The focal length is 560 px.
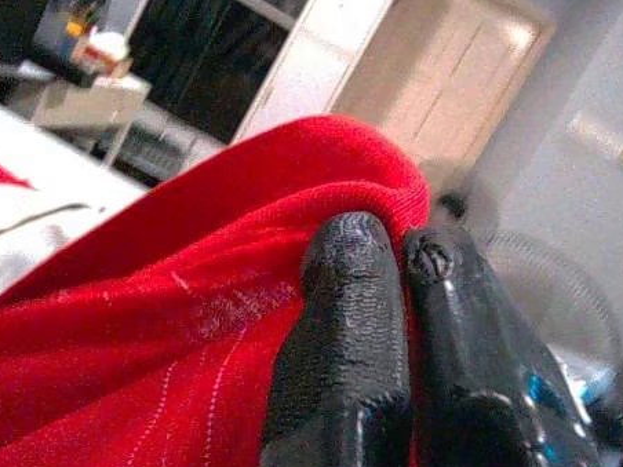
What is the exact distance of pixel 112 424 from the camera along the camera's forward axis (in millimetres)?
123

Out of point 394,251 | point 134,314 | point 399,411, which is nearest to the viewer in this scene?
point 399,411

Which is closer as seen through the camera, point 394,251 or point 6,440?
point 394,251

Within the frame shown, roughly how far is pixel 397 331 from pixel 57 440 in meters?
0.097

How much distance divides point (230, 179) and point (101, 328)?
47 mm

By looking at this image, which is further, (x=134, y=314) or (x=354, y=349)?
(x=134, y=314)

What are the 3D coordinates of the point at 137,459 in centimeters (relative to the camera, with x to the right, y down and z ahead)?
(-3.4, 4.4, 11.3)

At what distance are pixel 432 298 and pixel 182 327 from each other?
68 millimetres

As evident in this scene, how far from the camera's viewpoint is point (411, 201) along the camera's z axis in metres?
0.102

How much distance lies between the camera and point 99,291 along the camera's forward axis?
13.5 cm

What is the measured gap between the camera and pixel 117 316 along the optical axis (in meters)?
0.130

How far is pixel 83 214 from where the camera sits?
17.85 inches

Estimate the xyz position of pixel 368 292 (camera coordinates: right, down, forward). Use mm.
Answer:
(7, 8, 71)

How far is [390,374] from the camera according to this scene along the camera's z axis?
62mm

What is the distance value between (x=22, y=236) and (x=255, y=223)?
14.31 inches

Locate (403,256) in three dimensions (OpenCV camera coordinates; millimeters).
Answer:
(15, 4, 88)

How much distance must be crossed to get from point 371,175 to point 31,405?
0.100m

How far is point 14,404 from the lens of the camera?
0.143 metres

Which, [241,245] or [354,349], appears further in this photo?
[241,245]

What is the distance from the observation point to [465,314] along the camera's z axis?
0.223 ft

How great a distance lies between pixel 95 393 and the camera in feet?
0.440

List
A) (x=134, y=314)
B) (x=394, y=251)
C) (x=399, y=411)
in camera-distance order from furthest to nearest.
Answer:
(x=134, y=314) → (x=394, y=251) → (x=399, y=411)
